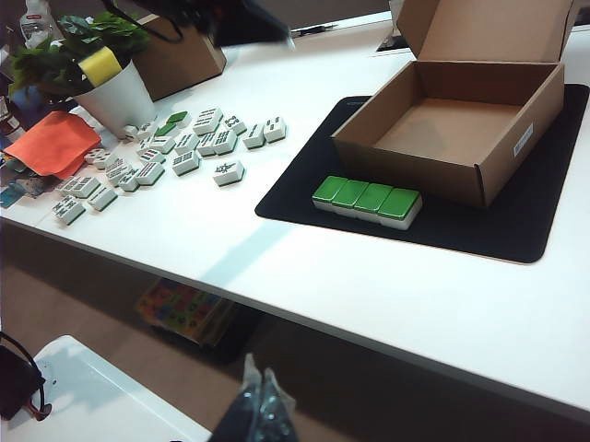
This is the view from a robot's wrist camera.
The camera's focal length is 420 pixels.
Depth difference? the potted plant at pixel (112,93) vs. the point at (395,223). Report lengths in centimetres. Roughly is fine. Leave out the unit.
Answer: 46
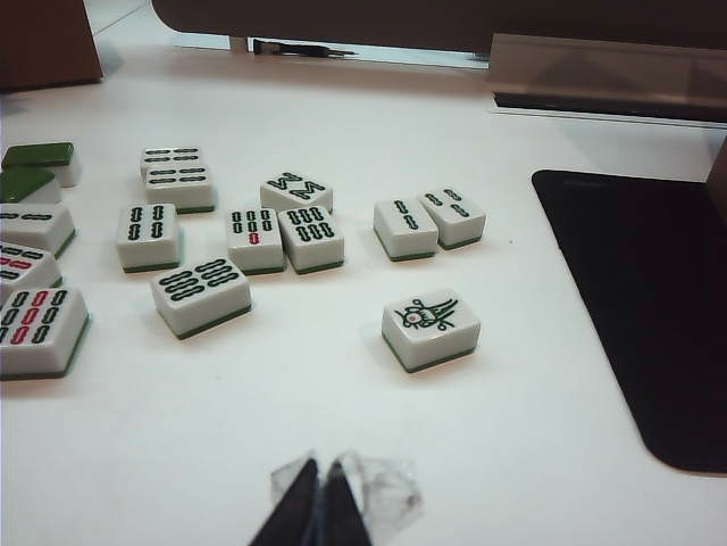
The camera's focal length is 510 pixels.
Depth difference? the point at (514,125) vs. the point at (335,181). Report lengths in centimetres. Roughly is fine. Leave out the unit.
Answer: 12
